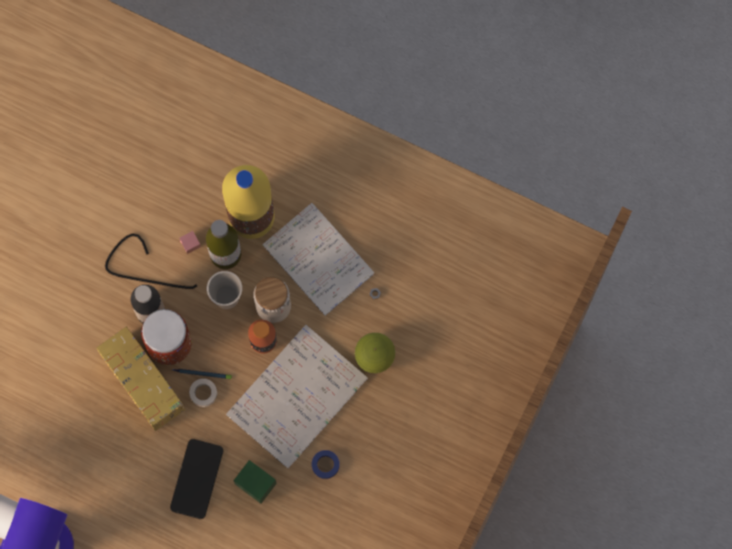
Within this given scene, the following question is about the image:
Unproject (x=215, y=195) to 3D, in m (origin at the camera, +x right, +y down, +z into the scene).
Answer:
(-0.288, -0.152, 5.063)

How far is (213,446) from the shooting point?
4958mm

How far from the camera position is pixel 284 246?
5032mm

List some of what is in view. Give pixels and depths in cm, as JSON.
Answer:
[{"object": "book", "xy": [296, 396], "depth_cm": 497.4}]

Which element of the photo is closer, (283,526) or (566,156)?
(283,526)

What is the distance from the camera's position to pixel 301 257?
502.8cm

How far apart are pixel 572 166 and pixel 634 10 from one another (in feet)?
1.306

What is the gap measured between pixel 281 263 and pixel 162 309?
0.272 meters

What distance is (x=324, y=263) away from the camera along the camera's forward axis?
5026 millimetres

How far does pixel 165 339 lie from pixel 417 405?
49.7 cm

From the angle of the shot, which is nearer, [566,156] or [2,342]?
[2,342]

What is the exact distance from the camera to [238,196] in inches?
188.57

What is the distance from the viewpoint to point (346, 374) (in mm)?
4982

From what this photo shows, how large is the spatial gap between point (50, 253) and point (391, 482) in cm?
78.2

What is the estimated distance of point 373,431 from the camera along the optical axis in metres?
4.973

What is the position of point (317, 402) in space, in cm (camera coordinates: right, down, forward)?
(-9.2, 24.0, 497.2)

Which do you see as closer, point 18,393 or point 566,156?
point 18,393

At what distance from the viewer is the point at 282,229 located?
5.039 m
